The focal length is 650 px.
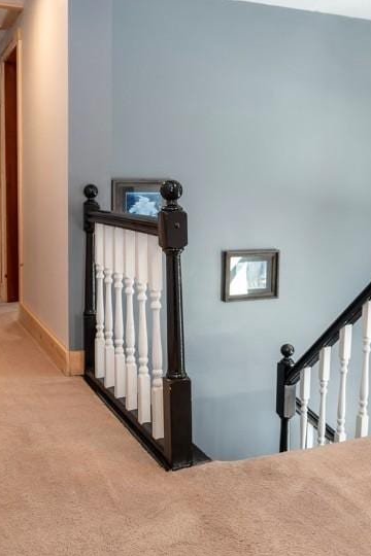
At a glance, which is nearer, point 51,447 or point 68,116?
point 51,447

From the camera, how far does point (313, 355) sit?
3.23 meters

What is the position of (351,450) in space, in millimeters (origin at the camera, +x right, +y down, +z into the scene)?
(587, 608, 2315)

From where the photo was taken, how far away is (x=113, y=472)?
219cm

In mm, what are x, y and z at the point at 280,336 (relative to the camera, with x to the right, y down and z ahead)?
(677, 413, 4649)

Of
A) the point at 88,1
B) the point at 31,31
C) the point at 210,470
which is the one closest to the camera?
the point at 210,470

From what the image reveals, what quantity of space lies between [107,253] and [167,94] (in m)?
1.61

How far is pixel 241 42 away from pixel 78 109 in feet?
5.24

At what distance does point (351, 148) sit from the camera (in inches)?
190

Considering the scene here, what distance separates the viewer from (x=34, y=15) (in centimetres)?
404

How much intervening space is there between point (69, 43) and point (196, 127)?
124 centimetres

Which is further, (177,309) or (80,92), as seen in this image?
(80,92)

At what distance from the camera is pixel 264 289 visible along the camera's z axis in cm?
455

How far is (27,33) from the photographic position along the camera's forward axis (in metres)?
4.30

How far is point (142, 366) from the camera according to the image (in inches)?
101

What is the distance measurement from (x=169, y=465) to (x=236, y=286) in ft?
7.70

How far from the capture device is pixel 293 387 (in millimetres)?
3540

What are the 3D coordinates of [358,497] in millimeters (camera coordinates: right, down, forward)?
(517, 658, 1970)

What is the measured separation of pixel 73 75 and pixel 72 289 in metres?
1.08

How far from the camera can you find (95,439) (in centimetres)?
249

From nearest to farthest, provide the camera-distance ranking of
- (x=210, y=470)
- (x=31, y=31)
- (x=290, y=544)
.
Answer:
(x=290, y=544), (x=210, y=470), (x=31, y=31)

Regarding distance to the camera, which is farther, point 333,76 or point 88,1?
point 333,76

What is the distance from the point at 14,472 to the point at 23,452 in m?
0.16
